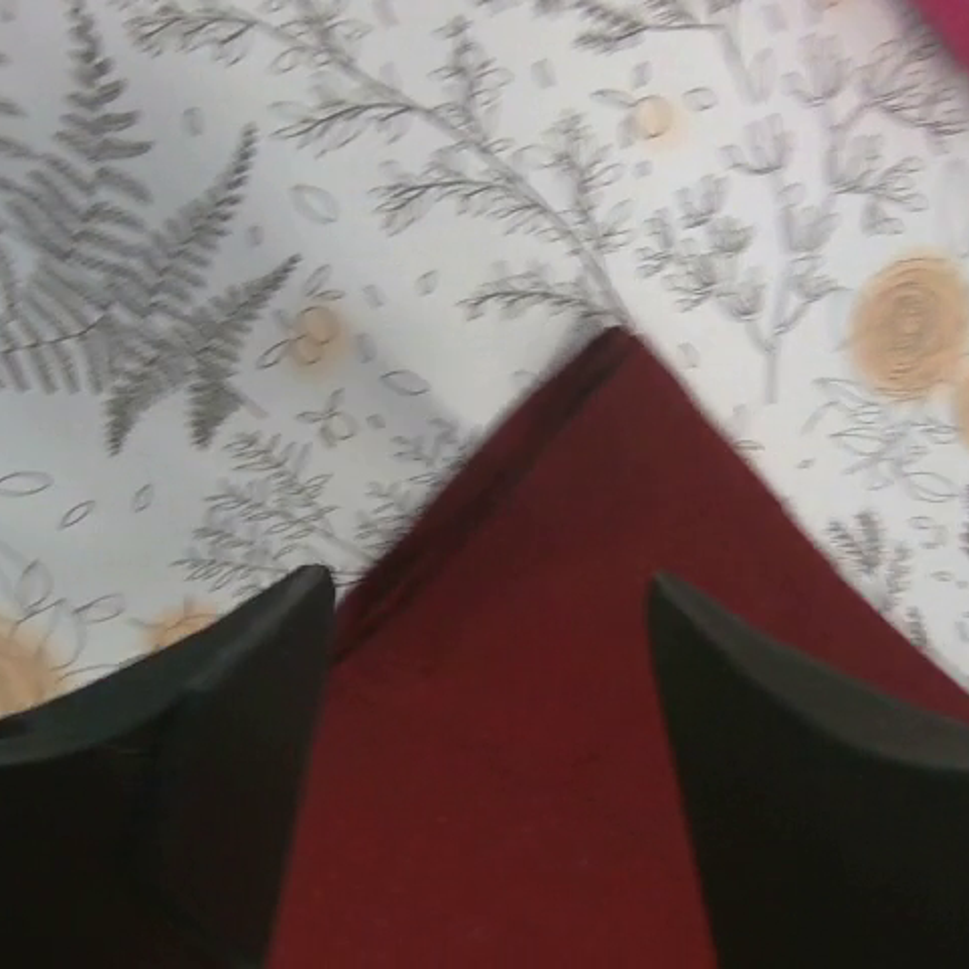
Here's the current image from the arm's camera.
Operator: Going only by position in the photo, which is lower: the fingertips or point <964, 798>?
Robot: point <964, 798>
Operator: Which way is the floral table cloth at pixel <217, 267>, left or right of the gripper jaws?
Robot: left
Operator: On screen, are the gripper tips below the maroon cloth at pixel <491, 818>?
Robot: no
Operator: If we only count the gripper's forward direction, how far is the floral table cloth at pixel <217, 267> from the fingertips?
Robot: about 6.9 centimetres
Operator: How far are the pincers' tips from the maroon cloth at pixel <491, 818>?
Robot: about 11.2 centimetres
